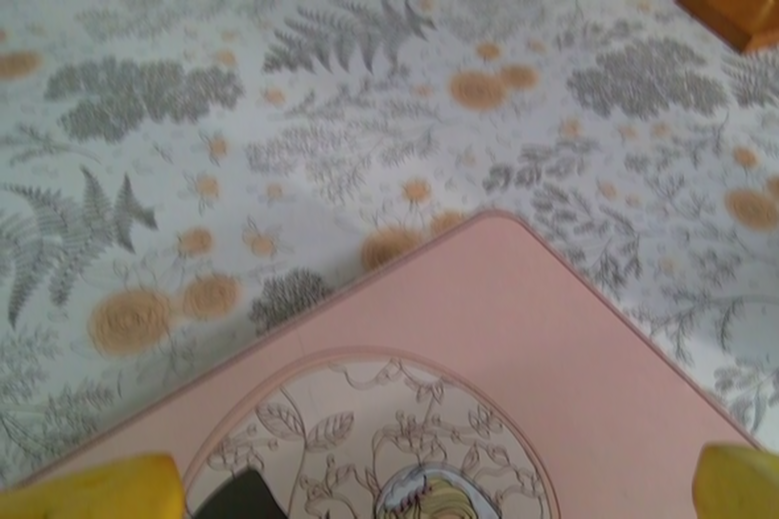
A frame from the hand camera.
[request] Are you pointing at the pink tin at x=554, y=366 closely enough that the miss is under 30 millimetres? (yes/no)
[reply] no
